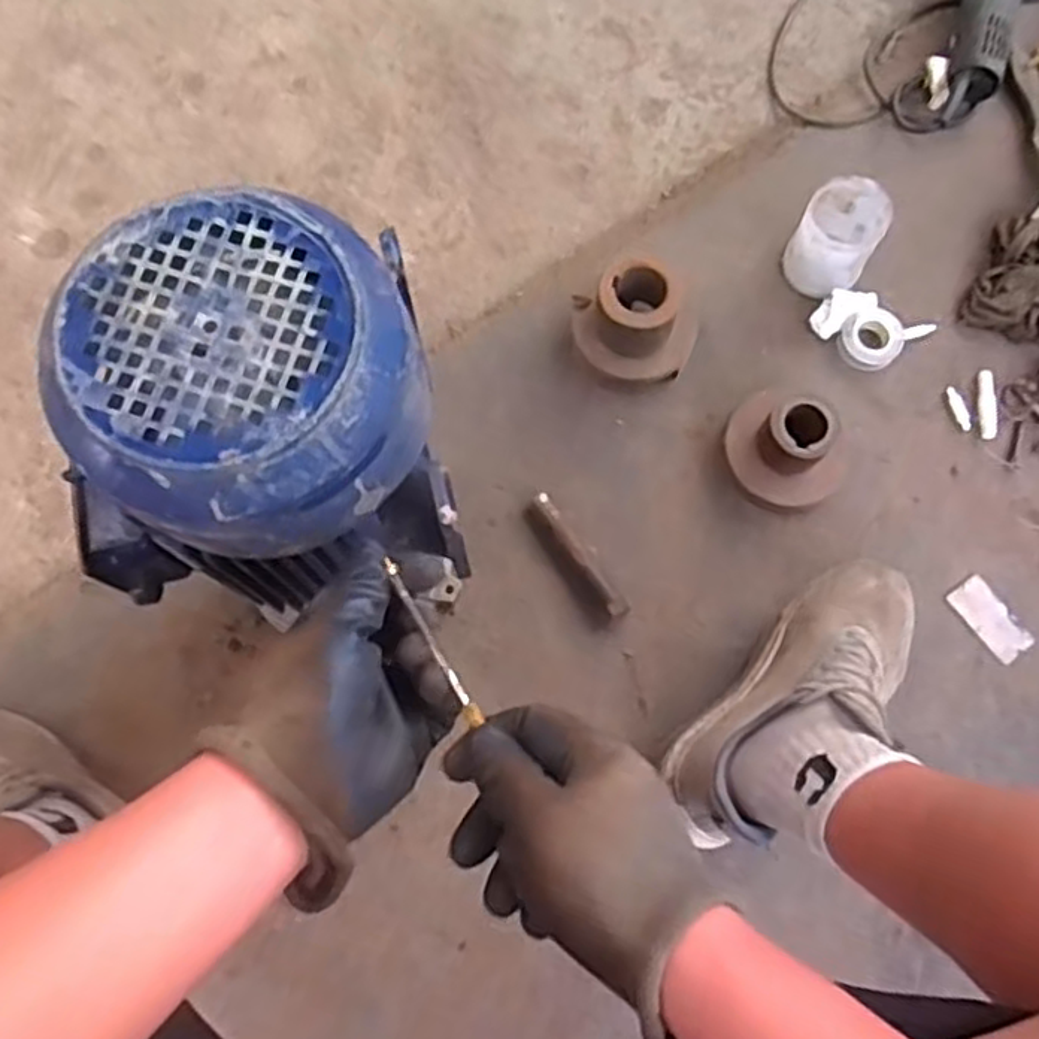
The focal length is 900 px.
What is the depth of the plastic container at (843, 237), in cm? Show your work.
Opposite edges: (869, 177), (807, 297)
Physical size ~ 13.8 cm
Size in pixels = sqrt((869 - 807)**2 + (297 - 177)**2) = 135 px
Depth = focal length * physical size / size in pixels = 900 * 13.8 / 135 = 92.0 cm
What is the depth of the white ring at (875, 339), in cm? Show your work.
Opposite edges: (837, 342), (905, 342)
Physical size ~ 7.0 cm
Size in pixels = 905 - 837 = 68 px
Depth = focal length * physical size / size in pixels = 900 * 7.0 / 68 = 92.6 cm
